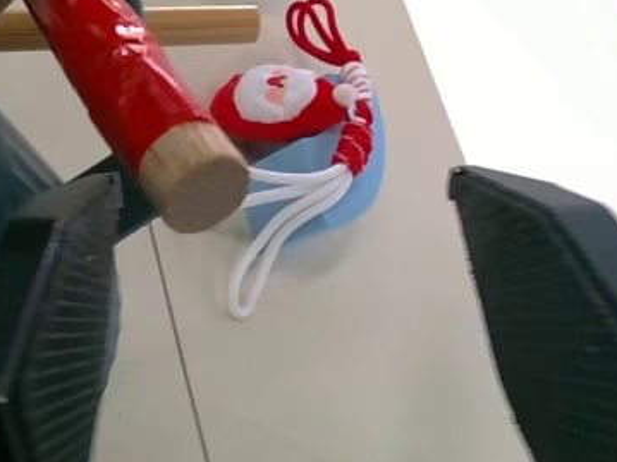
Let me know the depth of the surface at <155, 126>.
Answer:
Along the camera's viewing axis, the surface at <155, 126> is 74 mm out.
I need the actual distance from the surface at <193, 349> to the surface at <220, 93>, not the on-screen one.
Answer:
The distance from the surface at <193, 349> to the surface at <220, 93> is 144 mm.
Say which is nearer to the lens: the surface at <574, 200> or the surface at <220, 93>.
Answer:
Between the surface at <220, 93> and the surface at <574, 200>, the nearer to the camera turns out to be the surface at <574, 200>.
